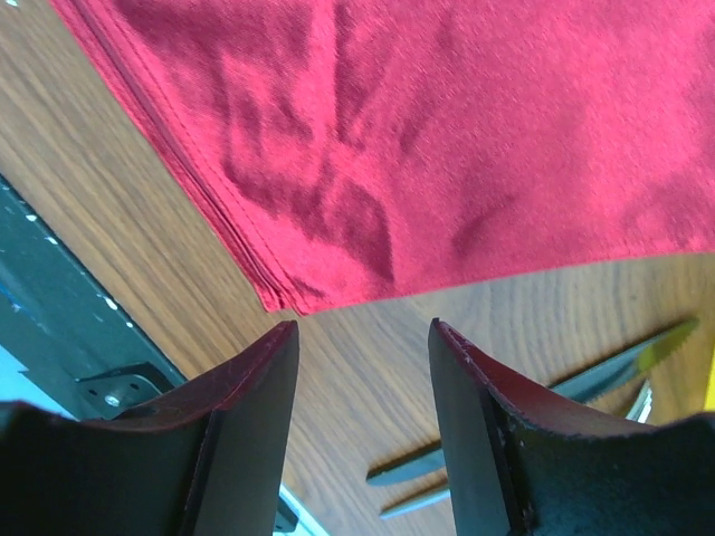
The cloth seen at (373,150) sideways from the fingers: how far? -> Right: 0.4 cm.
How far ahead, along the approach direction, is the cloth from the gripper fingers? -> Roughly 5.0 cm.
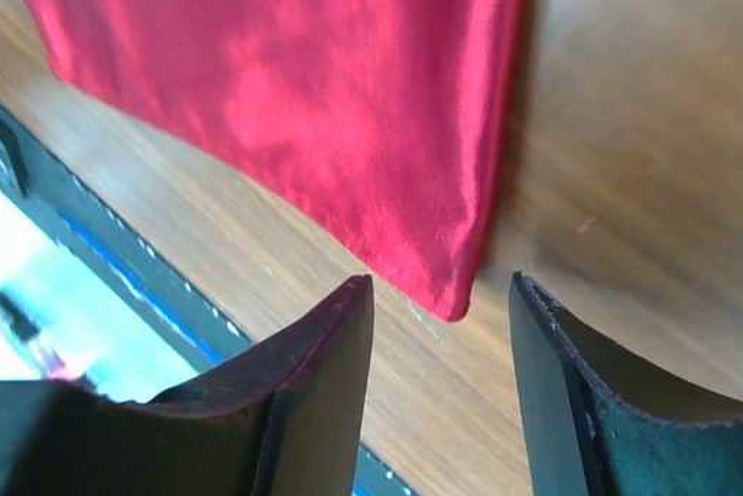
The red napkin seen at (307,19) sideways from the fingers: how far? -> Left: 3.6 cm.
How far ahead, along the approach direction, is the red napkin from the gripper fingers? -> Roughly 5.8 cm.
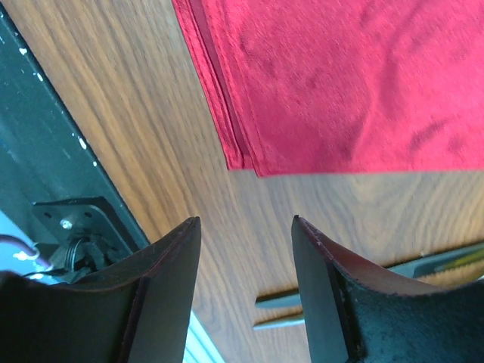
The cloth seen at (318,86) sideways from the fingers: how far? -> Right: 3.3 cm.
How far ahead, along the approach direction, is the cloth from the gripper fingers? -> Roughly 3.9 cm.
